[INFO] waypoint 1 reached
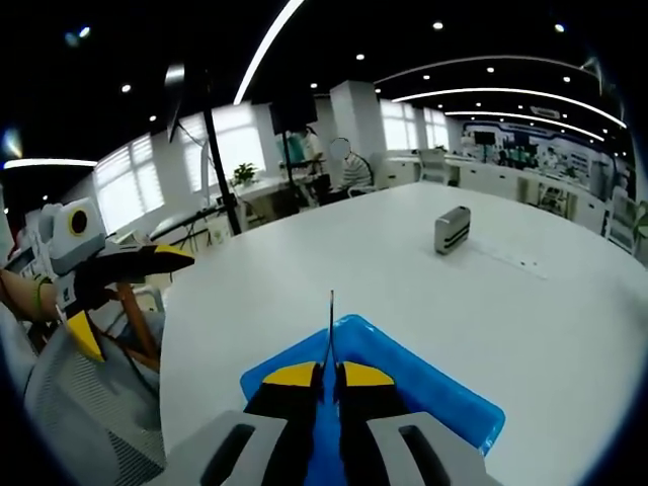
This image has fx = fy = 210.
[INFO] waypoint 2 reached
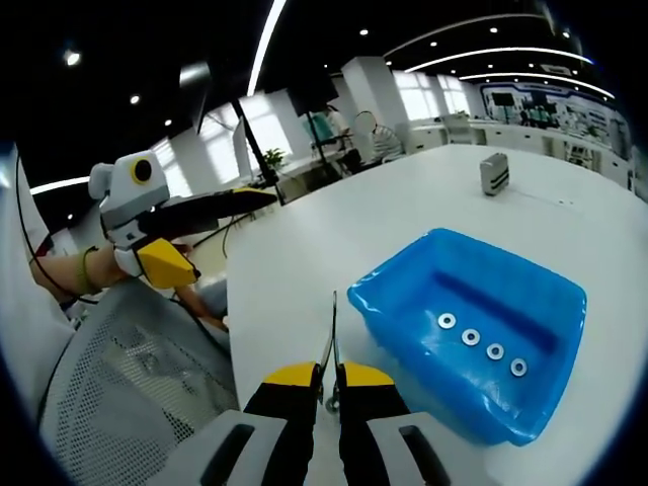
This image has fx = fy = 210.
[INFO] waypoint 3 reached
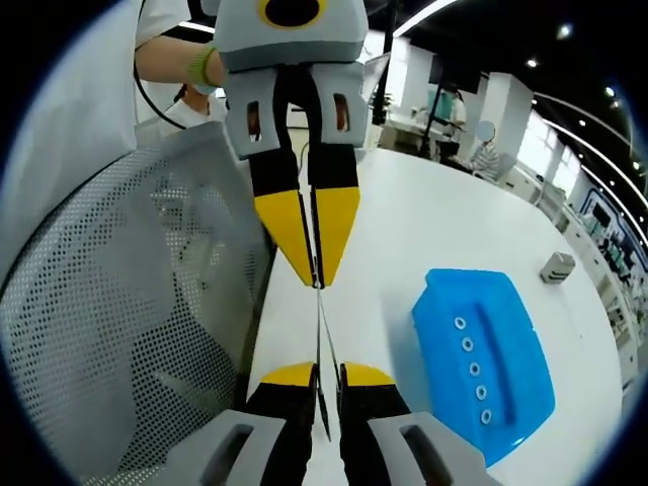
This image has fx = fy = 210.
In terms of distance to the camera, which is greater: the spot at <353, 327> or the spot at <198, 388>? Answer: spot at <353, 327>
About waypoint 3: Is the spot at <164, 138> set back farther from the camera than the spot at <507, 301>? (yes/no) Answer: No.
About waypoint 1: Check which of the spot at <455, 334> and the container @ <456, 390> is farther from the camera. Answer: spot at <455, 334>
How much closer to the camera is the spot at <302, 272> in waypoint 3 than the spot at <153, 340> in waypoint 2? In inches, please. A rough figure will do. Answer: 2
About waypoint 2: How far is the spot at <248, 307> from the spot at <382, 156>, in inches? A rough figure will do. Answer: 80
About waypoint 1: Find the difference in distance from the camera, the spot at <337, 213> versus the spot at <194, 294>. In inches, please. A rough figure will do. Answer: 12
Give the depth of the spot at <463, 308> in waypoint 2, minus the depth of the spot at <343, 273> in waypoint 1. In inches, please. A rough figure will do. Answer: -8
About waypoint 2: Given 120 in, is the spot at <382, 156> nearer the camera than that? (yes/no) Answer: Yes.
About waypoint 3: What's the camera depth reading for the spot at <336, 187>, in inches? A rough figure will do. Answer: 4
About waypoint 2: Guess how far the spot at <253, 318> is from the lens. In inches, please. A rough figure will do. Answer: 10
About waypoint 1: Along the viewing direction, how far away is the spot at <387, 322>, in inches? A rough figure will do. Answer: 10
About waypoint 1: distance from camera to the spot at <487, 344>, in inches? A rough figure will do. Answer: 7
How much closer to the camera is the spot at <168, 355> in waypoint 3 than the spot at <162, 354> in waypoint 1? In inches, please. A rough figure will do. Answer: 5
